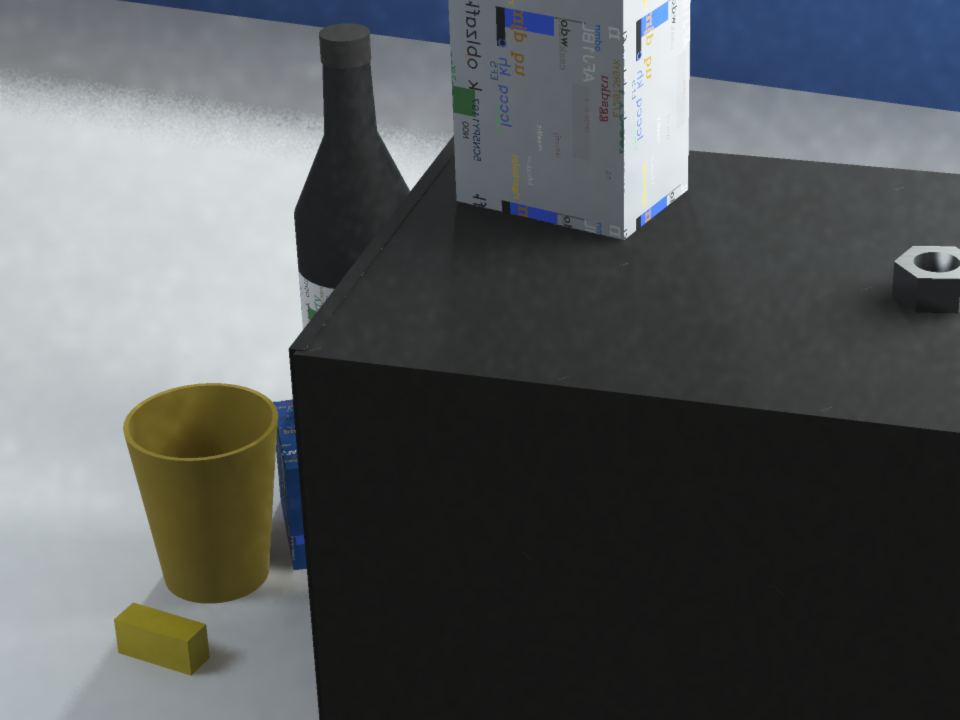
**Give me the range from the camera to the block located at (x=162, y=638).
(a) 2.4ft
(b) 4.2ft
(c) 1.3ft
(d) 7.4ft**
b

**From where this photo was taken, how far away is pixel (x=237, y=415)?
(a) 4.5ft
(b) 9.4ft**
a

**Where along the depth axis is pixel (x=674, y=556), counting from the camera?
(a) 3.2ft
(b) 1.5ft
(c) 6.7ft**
a

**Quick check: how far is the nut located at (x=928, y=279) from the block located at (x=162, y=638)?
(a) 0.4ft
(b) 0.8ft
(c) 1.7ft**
c

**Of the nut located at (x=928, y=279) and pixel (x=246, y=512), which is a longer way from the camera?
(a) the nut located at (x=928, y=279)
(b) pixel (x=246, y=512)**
b

